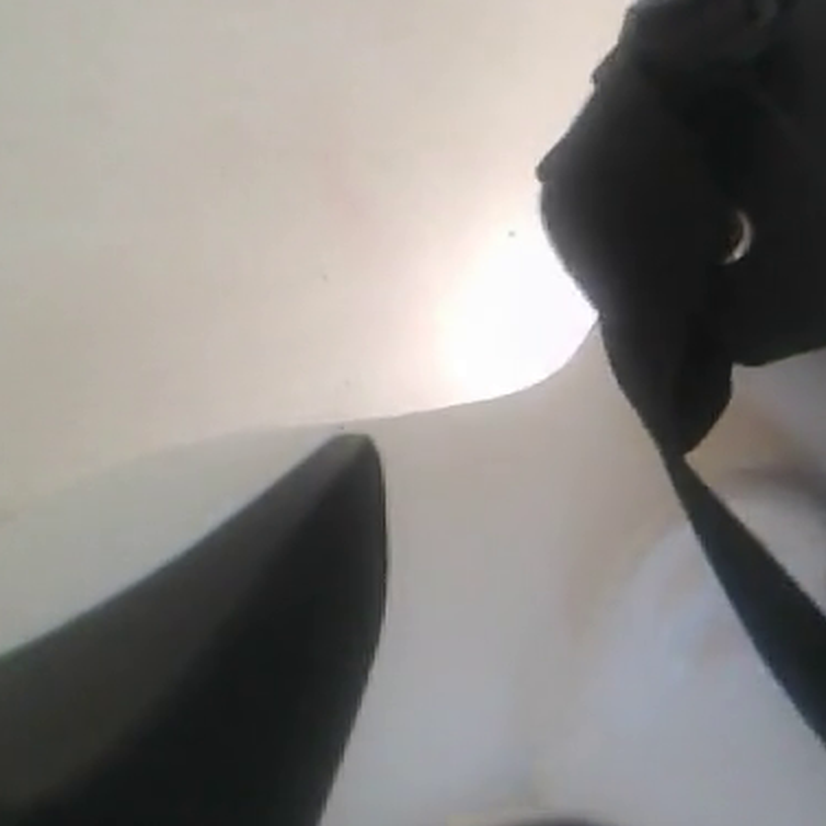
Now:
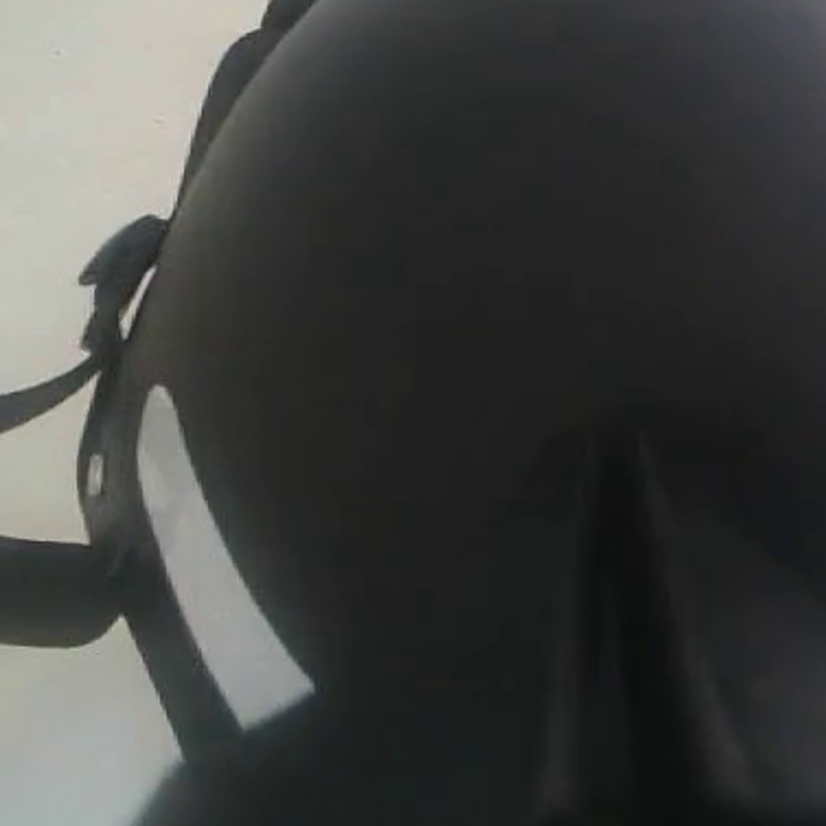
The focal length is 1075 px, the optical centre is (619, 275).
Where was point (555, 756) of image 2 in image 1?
on the gripper
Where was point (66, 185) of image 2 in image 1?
[247, 17]
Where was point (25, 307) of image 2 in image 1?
[183, 115]
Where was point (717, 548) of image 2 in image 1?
on the gripper
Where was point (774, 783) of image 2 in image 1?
on the gripper
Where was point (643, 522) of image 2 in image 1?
on the gripper
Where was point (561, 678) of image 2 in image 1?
on the gripper
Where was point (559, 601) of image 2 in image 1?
on the gripper
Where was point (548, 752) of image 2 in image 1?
on the gripper
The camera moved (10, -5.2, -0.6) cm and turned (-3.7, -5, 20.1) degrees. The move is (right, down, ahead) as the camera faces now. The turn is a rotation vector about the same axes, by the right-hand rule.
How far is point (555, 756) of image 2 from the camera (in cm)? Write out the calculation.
Match in image 1: it moves with the camera, so can't triangulate
Depth ≈ 5.7 cm
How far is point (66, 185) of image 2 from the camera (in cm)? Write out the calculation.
Match in image 1: (247, 17)
Lens distortion: small
Without the rotation = (247, 17) rotated by (3.7, 5, -20.1) degrees = (267, 79)
Disparity in x = 267 - 66 = 201 px
Pixels from centre = 267 - 619 = -352 px
Depth = (focal length * move right - pixels from centre * move ahead) / disparity = (1075 * 10 - (-352) * (-0.6)) / 201 = (10750 - 211.2) / 201 = 10538.8 / 201 = 52.4 cm
